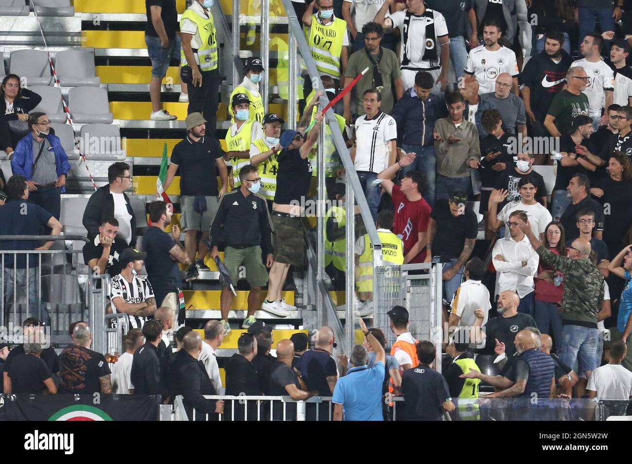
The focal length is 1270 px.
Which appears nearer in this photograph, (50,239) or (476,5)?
(50,239)

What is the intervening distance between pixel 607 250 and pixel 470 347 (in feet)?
7.52

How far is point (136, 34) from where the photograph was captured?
44.8ft

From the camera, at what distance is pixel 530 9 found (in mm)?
14984

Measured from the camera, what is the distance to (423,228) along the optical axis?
1198cm

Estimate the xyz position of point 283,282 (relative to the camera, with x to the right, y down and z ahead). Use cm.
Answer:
(-29, 46, 1135)

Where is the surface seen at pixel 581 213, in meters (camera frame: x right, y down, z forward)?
(2.58, -0.18, 12.29)

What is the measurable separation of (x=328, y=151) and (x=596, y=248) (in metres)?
3.11

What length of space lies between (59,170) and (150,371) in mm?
2820

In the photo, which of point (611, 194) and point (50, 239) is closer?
point (50, 239)

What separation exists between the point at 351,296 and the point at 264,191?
6.27ft

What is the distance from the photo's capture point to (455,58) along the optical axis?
13867mm

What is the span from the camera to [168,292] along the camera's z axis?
36.3 ft

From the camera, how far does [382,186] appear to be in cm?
1220

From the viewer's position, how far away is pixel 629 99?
14195 millimetres

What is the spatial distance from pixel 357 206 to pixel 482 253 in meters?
2.51

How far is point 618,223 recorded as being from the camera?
12.9 meters

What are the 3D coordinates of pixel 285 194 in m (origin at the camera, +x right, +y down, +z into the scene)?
(-0.27, -0.34, 11.41)

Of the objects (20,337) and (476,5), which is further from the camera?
(476,5)
